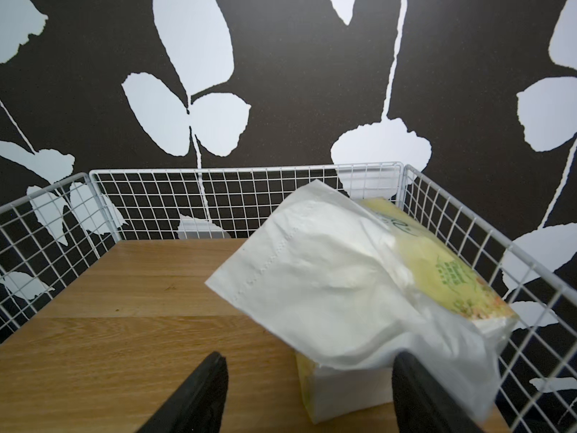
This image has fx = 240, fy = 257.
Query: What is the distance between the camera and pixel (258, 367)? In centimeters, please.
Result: around 14.1 centimeters
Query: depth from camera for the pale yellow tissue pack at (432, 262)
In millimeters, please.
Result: around 113 millimeters
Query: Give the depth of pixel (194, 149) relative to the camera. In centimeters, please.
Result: around 29.7 centimeters
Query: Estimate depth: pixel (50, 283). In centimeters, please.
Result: around 46.1 centimeters
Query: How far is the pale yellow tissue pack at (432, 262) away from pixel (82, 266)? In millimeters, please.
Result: around 519 millimeters
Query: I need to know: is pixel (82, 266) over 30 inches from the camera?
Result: no
